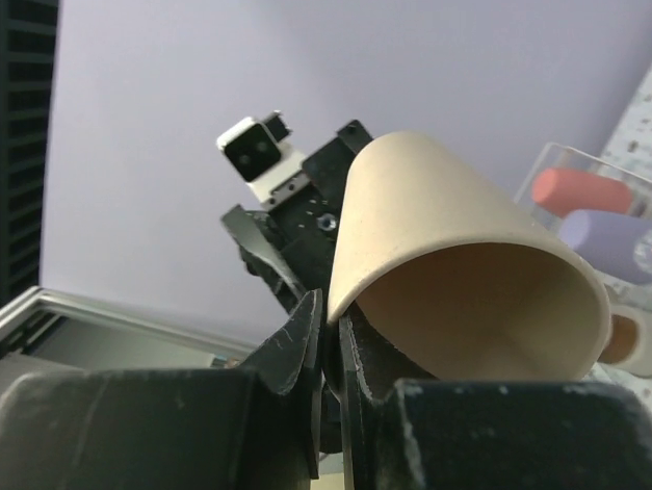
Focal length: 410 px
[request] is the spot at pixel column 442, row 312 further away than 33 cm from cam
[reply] No.
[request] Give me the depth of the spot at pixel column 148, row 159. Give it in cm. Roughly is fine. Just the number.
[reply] 73
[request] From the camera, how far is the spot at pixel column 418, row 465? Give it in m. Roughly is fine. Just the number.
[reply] 0.03
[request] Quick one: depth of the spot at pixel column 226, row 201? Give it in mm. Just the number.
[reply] 759
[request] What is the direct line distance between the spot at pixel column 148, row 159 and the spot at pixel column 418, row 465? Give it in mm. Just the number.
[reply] 790
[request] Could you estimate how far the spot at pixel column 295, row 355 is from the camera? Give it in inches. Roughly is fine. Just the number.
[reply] 3
